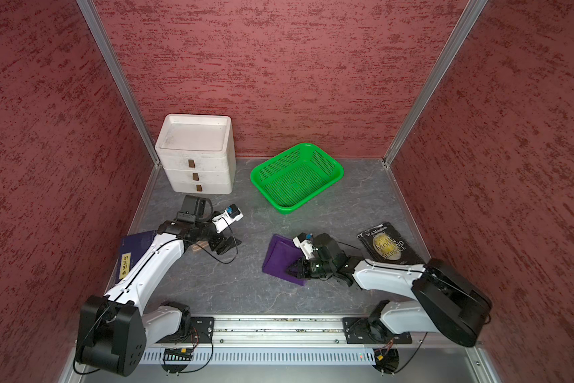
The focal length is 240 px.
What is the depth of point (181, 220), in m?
0.652
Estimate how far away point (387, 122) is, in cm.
110.7
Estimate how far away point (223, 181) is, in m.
1.028
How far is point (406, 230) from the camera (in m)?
0.989
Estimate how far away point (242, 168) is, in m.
1.198
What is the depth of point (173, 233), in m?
0.575
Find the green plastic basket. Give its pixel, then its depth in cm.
(286, 180), 114.1 cm
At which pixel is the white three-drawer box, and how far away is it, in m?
(197, 153), 0.903 m
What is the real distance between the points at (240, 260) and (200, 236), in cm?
27.6
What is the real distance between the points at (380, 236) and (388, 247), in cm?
4.4
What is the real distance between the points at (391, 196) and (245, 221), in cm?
66.7
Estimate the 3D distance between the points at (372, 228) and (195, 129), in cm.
82.7
